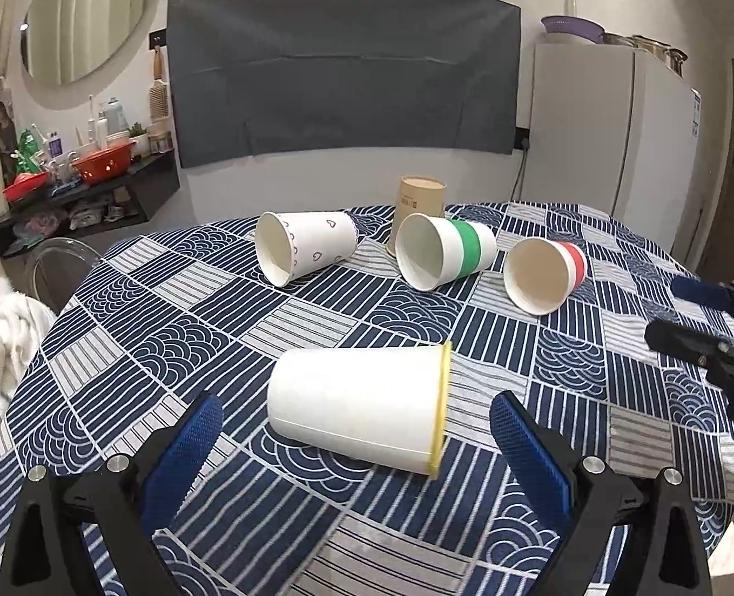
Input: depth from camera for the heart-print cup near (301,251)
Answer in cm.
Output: Estimated at 29.4 centimetres.
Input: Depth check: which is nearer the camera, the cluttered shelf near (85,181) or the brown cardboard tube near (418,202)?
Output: The brown cardboard tube is closest.
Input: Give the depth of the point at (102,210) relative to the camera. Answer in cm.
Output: About 65.6 centimetres.
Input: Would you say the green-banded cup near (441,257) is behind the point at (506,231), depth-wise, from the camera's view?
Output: no
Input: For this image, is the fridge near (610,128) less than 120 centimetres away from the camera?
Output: yes
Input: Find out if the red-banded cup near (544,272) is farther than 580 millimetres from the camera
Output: no
